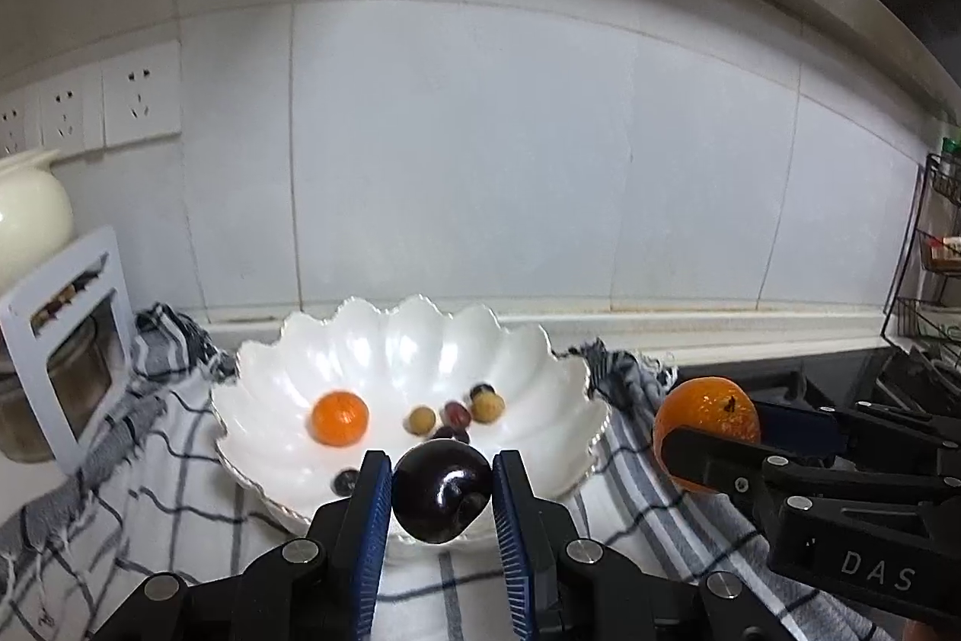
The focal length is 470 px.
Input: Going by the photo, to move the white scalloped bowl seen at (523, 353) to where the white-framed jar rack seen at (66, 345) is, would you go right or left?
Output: Left.
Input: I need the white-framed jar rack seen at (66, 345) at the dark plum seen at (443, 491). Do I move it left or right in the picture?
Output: Right.
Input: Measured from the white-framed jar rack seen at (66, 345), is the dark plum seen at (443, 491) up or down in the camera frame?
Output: Down.
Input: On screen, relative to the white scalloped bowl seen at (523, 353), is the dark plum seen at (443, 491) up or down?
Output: Down.
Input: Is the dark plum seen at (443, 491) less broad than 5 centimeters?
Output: Yep.
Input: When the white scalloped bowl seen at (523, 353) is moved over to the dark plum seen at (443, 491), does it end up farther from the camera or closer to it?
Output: Closer.
